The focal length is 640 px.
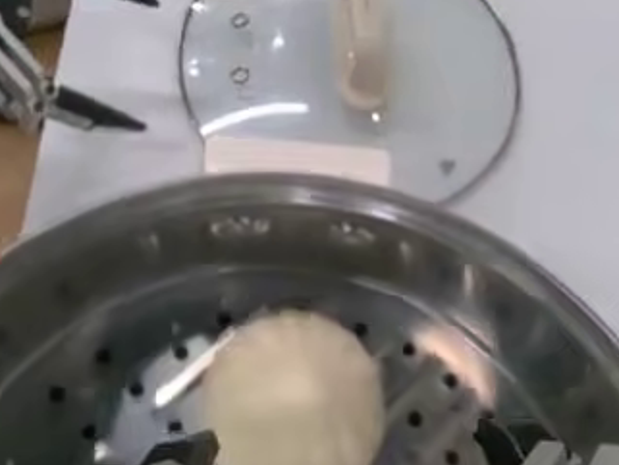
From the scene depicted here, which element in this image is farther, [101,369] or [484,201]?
[484,201]

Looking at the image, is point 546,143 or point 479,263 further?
point 546,143

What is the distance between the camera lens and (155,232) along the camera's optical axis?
242 mm

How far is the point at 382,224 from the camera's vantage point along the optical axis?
0.808 feet

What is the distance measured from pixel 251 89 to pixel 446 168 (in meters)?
0.161

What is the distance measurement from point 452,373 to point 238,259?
106 mm

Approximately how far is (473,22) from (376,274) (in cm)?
35.8

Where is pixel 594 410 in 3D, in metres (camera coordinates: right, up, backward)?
(0.109, -0.067, -0.235)

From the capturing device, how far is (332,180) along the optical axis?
0.246m

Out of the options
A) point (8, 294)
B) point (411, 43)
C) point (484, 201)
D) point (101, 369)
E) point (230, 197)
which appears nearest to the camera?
point (8, 294)

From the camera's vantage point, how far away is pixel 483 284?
241mm

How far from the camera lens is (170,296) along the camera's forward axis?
0.276 metres

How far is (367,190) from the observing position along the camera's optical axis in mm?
246

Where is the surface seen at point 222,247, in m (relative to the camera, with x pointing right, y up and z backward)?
(-0.036, -0.007, -0.265)

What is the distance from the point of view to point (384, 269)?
0.870 ft

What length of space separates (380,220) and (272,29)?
32.7 centimetres

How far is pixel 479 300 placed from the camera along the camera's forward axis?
249mm

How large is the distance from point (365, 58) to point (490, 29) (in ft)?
0.501

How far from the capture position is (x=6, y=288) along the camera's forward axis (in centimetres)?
21.5

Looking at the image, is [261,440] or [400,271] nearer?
[261,440]

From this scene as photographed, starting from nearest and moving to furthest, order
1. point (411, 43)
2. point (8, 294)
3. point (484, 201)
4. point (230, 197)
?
point (8, 294) → point (230, 197) → point (484, 201) → point (411, 43)

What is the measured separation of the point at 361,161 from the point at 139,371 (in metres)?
0.267

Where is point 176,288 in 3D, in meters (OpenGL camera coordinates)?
(-0.058, -0.025, -0.276)
